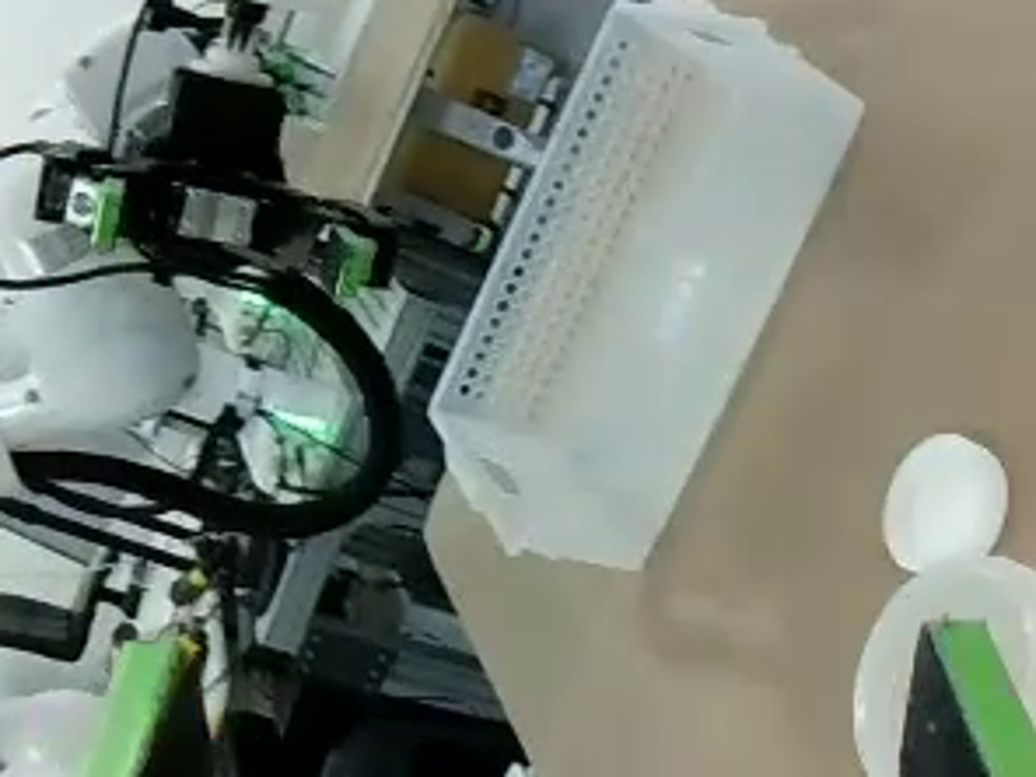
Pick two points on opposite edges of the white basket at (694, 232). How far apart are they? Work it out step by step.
Real size ≈ 28.7 cm
Edges: (507, 550), (753, 24)
Size in pixels = √((753 - 507)² + (550 - 24)²) = 581 px
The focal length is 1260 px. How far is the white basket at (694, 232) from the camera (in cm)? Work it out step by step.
Distance from the camera = focal length · real size / size in pixels = 1260 · 28.7 / 581 = 62.2 cm
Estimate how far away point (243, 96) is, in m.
0.557
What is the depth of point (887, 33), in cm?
60.9
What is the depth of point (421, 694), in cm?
206.0
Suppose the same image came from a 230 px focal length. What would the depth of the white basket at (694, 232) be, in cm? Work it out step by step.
Distance from the camera = focal length · real size / size in pixels = 230 · 28.7 / 581 = 11.4 cm
